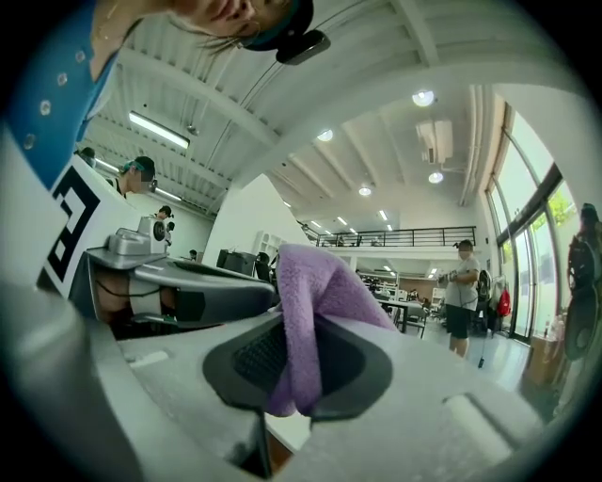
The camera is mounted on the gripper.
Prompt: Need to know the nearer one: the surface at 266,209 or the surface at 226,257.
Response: the surface at 226,257

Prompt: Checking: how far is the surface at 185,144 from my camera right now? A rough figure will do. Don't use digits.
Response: five feet

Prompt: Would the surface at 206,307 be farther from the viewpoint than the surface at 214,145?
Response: no

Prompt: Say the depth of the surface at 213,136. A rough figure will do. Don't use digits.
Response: six feet

